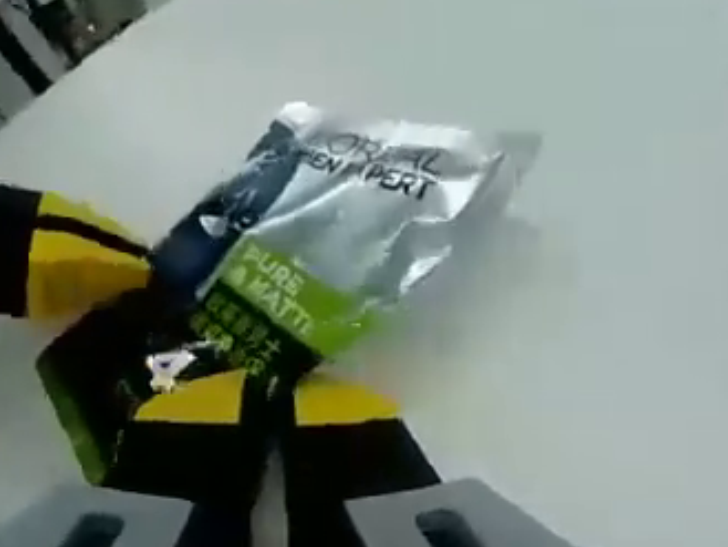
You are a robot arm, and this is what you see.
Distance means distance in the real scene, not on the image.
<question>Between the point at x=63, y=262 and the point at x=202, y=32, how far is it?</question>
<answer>Looks like 25.9 centimeters.</answer>
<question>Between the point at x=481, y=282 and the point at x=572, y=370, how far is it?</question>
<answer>Looks like 4.3 centimeters.</answer>
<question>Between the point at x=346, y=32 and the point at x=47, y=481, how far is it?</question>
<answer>Looks like 28.1 centimeters.</answer>
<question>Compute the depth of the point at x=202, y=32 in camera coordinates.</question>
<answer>About 31.6 centimeters.</answer>
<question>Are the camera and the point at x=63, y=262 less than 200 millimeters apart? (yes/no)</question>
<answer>yes</answer>
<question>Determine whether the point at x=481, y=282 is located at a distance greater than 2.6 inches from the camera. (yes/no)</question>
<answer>yes</answer>
